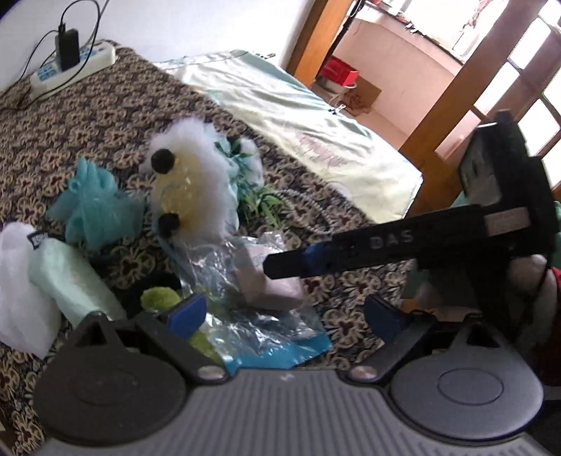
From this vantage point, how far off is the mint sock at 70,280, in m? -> 0.124m.
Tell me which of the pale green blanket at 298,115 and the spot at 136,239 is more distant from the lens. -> The pale green blanket at 298,115.
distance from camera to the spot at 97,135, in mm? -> 243mm.
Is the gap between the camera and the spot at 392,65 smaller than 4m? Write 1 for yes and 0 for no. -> 1
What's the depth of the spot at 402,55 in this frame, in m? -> 1.756m.
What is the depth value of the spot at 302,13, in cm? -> 90.2cm.
